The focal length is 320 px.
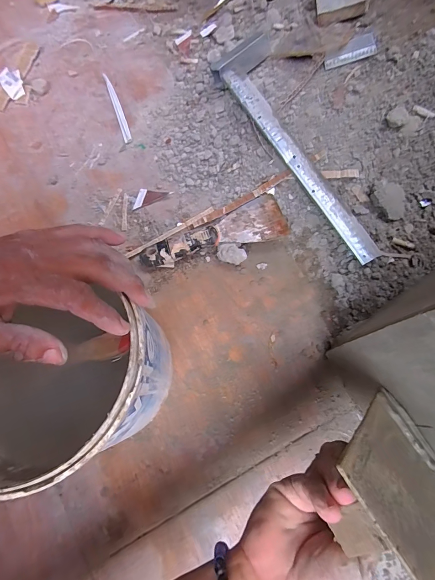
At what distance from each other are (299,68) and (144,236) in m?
0.338

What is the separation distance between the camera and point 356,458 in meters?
0.201

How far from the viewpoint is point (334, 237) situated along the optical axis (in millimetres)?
441

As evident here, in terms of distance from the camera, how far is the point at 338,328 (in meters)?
0.416

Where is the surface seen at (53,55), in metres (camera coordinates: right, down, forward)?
(-0.280, -0.402, 0.547)

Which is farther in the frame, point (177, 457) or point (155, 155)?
point (155, 155)

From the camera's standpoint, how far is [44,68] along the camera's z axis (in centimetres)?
53.8

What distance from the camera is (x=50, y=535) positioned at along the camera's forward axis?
364mm

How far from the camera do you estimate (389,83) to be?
444 mm

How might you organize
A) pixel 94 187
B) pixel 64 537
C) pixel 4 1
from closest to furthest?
pixel 64 537 < pixel 94 187 < pixel 4 1

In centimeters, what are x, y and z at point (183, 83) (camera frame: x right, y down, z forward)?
(-5.5, -34.1, 52.7)

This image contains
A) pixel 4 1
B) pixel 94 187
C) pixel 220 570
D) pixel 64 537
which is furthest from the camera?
pixel 4 1

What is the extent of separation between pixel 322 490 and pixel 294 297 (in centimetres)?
25.8

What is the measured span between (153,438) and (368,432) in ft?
0.842

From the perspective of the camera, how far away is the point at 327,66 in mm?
462

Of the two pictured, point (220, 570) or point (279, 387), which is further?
point (279, 387)

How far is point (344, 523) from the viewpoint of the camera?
0.661 feet

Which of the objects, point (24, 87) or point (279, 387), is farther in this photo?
point (24, 87)

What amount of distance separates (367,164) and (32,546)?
63.2 cm

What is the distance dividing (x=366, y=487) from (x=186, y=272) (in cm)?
32.3

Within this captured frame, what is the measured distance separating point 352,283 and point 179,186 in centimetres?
28.4

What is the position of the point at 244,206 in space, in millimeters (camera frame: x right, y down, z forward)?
(38, -117, 450)

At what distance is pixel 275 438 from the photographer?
1.272ft
